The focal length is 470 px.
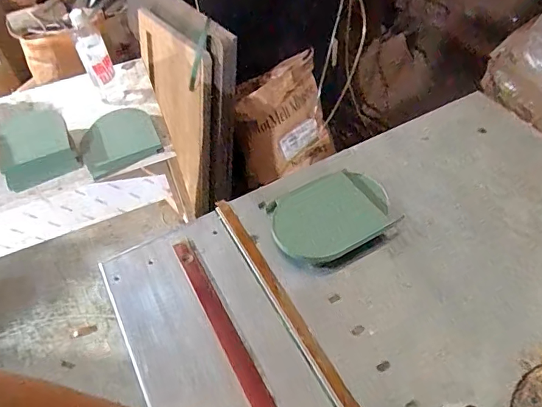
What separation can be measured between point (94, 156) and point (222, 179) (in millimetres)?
773

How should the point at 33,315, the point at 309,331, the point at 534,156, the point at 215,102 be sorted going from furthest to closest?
the point at 33,315, the point at 215,102, the point at 534,156, the point at 309,331

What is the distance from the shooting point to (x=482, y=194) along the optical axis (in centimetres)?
82.1

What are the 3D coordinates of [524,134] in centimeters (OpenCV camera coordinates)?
(50.0, -13.5, 92.1)

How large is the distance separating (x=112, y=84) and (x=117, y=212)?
0.393 metres

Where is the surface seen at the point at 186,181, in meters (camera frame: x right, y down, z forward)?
(-0.323, -0.085, 1.794)

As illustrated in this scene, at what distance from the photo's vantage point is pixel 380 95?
7.501ft

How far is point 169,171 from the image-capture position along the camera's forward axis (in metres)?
1.352

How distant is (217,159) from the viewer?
1.738m

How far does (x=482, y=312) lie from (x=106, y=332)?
1357mm

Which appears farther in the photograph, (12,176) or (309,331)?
(12,176)

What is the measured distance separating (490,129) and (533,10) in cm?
86.3

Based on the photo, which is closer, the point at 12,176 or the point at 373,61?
the point at 12,176

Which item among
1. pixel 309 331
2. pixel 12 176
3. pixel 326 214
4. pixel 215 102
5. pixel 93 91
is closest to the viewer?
pixel 309 331

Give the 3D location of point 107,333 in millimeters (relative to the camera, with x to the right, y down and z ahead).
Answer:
(-578, 460, 1653)

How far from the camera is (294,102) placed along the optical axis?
5.460 ft

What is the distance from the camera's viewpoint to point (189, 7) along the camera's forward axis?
5.294ft

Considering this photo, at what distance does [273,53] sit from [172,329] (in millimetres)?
1275

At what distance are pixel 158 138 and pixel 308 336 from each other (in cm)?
62.4

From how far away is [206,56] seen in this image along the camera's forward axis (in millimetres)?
1416

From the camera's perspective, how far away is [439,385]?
24.61 inches

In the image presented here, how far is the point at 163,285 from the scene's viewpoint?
77.0cm

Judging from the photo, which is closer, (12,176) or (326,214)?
(326,214)
